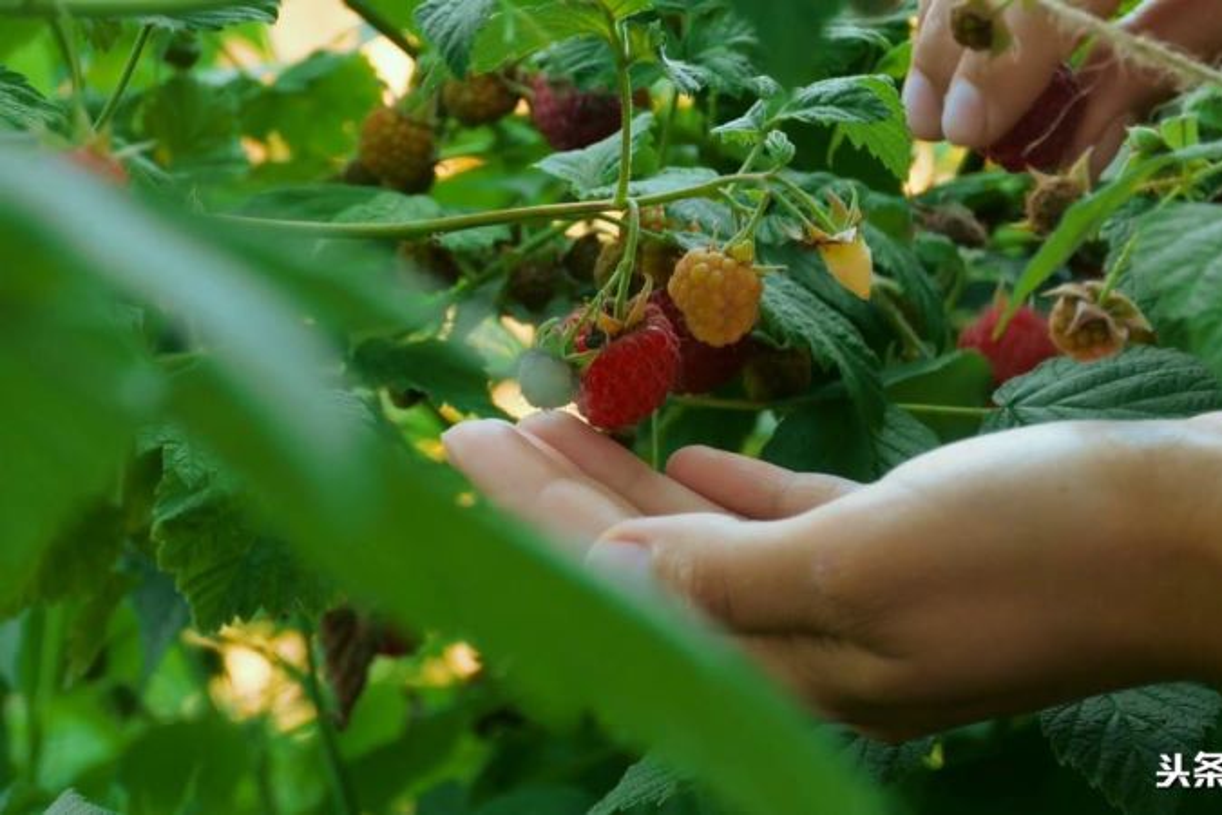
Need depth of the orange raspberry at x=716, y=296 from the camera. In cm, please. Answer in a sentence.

The z-distance from the camera to the orange raspberry at x=716, y=296 is 53.2 centimetres.

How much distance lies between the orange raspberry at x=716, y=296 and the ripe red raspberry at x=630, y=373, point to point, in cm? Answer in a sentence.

The 3D distance between the orange raspberry at x=716, y=296 and the ripe red raspberry at x=630, y=373 comes to 2.4 centimetres.

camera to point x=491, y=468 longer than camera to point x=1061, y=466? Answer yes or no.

yes

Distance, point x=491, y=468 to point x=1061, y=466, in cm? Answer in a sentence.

The actual distance between point x=491, y=468 and point x=1061, y=466 is close to 13.6 centimetres.

